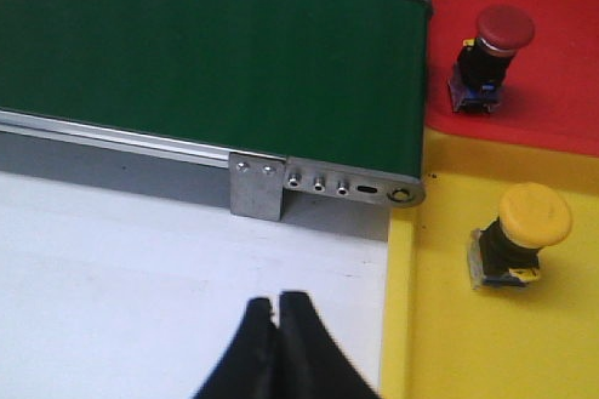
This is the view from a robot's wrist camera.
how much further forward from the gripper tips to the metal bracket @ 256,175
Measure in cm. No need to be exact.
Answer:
Roughly 23 cm.
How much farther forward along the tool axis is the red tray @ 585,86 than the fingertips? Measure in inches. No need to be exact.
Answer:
The red tray @ 585,86 is 15 in ahead.
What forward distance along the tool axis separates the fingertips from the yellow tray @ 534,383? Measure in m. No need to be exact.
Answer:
0.18 m or so.
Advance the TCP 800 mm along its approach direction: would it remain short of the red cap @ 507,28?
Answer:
Nope
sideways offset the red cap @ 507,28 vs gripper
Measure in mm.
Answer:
147 mm to the right, approximately.
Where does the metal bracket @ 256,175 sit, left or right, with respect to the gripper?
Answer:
From what I can see, left.
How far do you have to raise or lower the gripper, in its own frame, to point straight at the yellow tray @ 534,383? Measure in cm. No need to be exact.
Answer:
The up/down offset of the yellow tray @ 534,383 from the tool axis, in gripper coordinates, is 16 cm down.
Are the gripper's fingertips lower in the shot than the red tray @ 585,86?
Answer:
Yep.
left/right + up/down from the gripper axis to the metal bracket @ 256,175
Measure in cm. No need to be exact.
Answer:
You'd move 1 cm to the left and 5 cm down.
